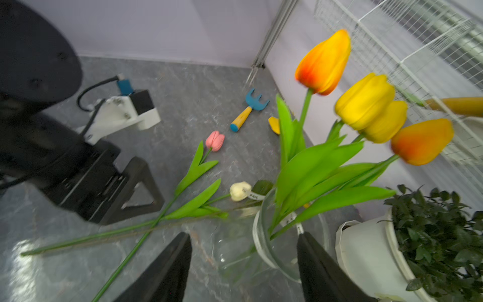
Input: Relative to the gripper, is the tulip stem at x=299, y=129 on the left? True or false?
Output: False.
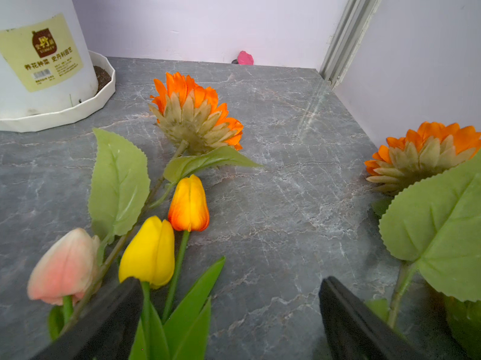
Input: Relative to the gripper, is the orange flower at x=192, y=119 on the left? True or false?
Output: True.
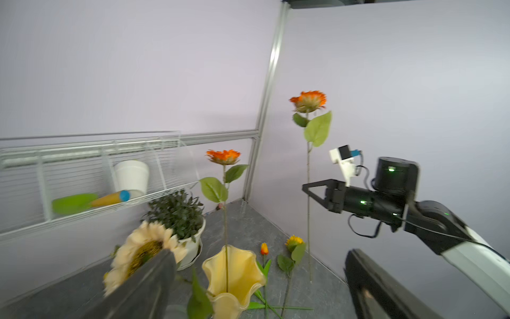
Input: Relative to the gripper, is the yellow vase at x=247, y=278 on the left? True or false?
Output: True.
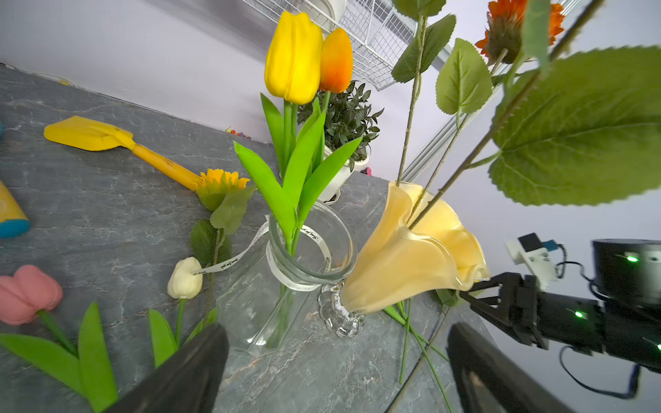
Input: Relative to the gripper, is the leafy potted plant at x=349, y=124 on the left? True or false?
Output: False.
